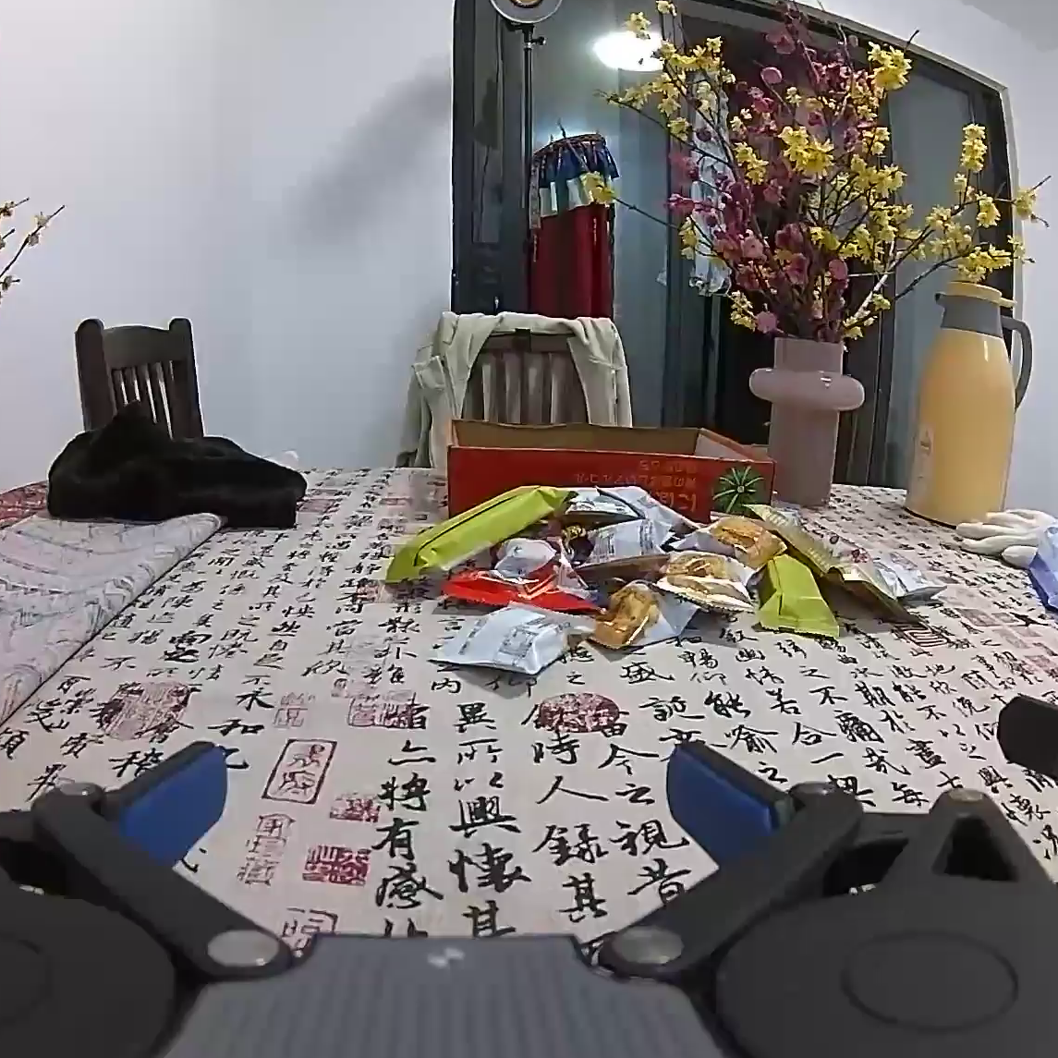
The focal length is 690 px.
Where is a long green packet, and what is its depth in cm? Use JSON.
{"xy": [446, 545], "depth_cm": 46.6}
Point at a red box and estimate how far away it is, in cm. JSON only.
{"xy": [698, 470], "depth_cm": 63.2}
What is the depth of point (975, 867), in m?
0.068
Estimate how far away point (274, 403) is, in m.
2.038
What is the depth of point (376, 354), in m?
2.064
